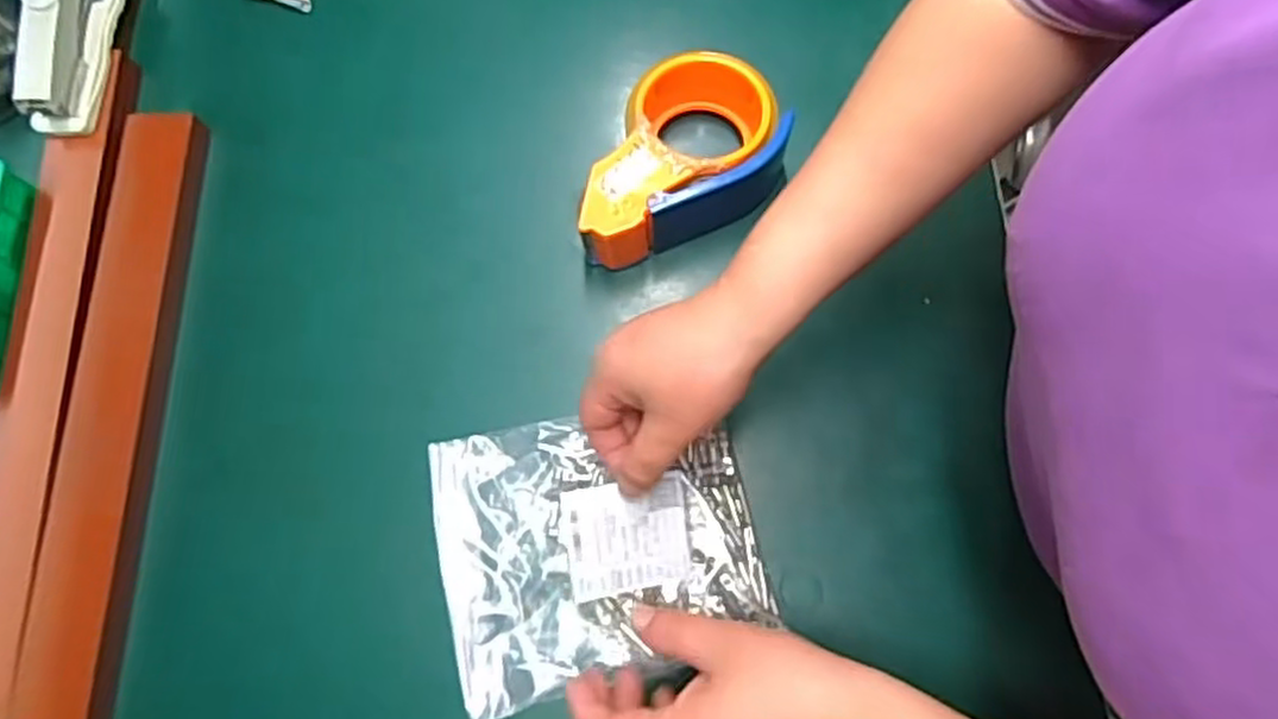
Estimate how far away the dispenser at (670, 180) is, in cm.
50.7
